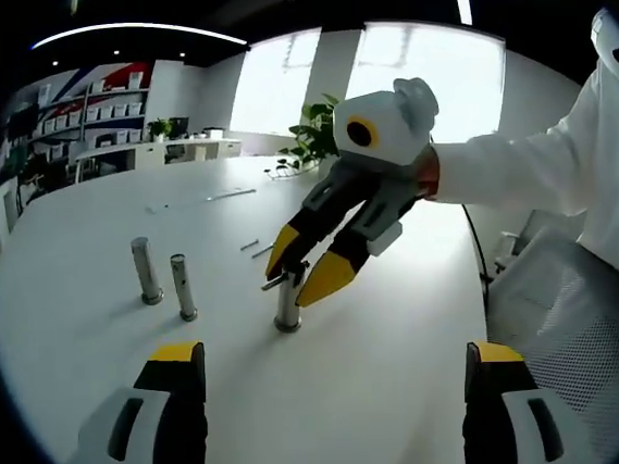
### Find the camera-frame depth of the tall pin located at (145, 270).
17.6cm

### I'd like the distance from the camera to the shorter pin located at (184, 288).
17.1cm

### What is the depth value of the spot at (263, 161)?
118.6cm

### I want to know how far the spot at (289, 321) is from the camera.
19.2cm

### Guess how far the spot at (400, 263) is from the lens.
35.3cm

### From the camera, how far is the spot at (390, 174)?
18.2cm

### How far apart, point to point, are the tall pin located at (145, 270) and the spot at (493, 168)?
35.8cm

